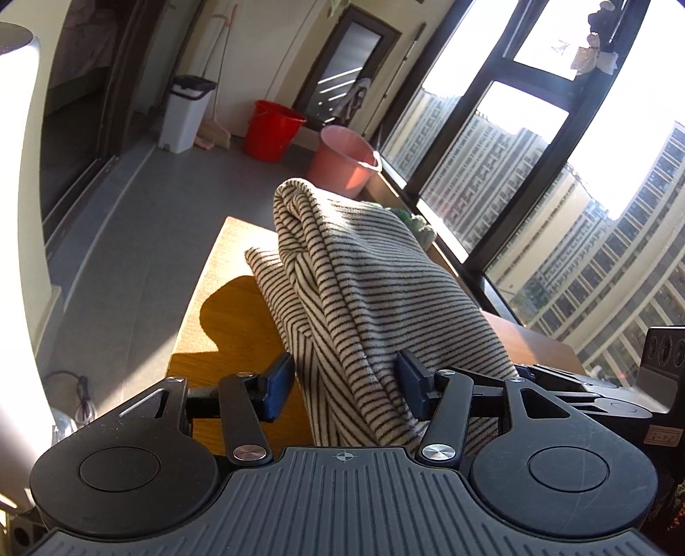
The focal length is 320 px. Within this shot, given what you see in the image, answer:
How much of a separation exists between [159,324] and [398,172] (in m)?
1.831

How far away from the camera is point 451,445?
61 mm

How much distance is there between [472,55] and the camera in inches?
60.85

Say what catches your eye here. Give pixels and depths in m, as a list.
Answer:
- striped cloth (363, 282): 0.144 m
- table (221, 273): 0.219 m

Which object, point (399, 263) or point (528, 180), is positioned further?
point (528, 180)

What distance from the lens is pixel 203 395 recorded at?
0.280 feet

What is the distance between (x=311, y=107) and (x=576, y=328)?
2105mm

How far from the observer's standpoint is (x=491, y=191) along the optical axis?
4.532ft

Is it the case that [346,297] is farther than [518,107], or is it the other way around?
[518,107]

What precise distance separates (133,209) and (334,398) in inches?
46.93

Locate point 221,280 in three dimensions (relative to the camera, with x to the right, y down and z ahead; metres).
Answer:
(-0.087, 0.000, 0.214)

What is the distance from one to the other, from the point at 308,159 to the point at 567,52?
1.808 m

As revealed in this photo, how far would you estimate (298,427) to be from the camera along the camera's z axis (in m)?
0.159

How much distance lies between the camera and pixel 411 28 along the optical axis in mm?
1721

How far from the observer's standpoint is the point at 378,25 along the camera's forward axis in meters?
1.687

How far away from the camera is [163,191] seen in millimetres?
1147

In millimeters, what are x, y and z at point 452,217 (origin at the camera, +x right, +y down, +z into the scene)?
(575, -335, 1604)
